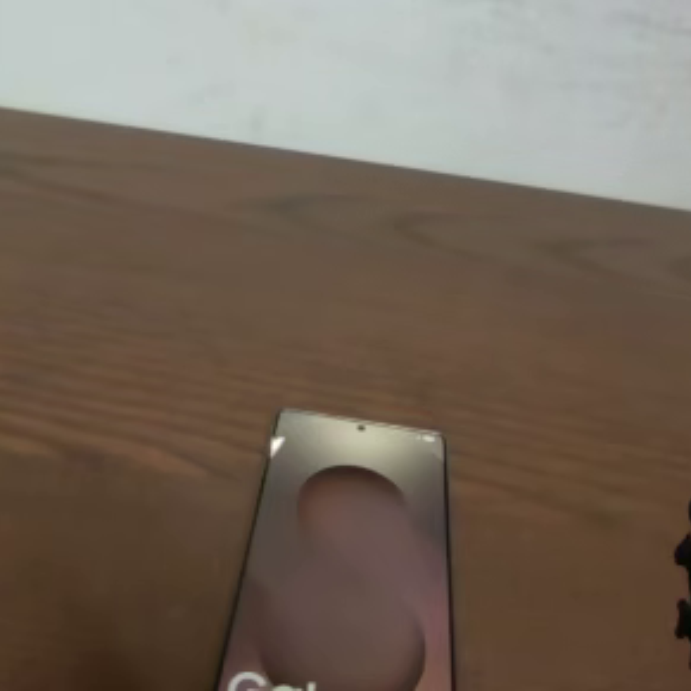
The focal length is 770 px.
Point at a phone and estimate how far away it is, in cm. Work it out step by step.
Pixel: (343, 604)
Opposite edges: (248, 550), (447, 550)
Size in pixels = 447 - 248 = 199 px
True size ~ 7.6 cm
Depth = focal length * true size / size in pixels = 770 * 7.6 / 199 = 29.4 cm
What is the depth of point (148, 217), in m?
0.49
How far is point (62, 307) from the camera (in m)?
0.40
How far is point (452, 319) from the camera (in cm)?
44.1
